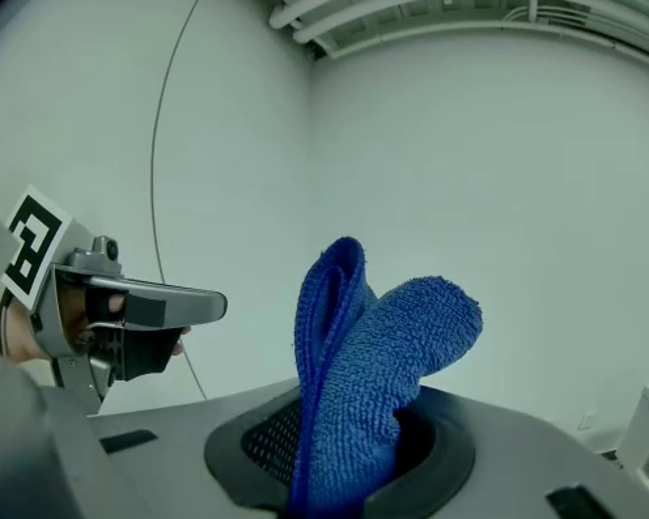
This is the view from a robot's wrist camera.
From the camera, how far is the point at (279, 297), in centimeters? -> 92.0cm
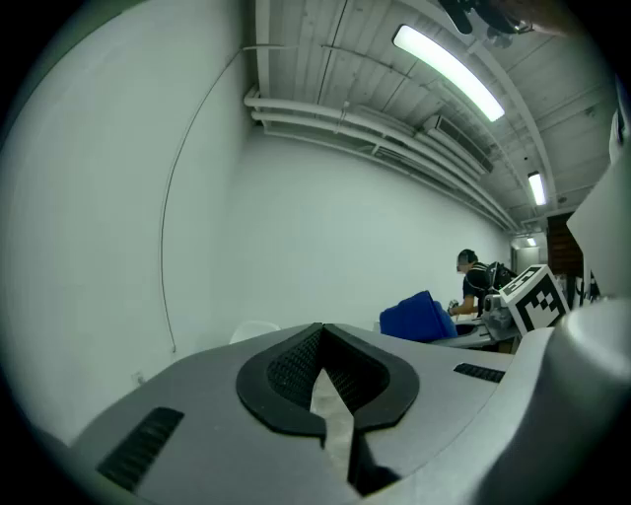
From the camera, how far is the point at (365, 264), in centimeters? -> 167.9cm
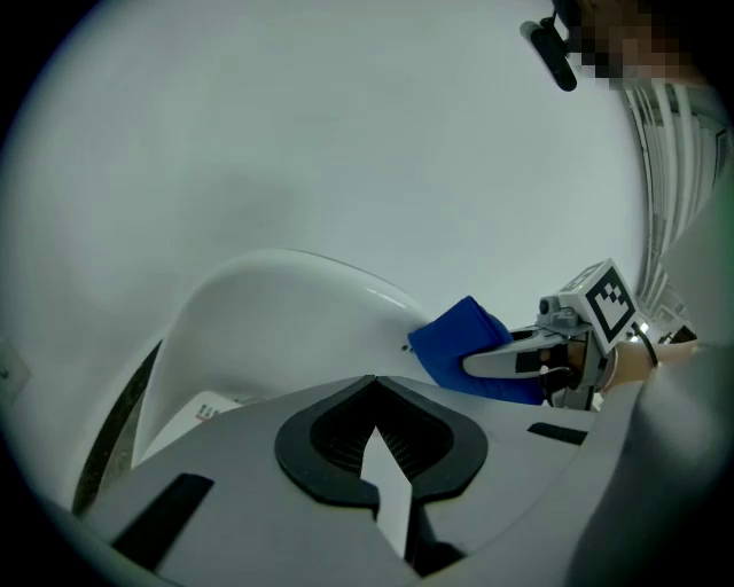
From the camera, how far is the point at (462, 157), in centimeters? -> 39.3cm
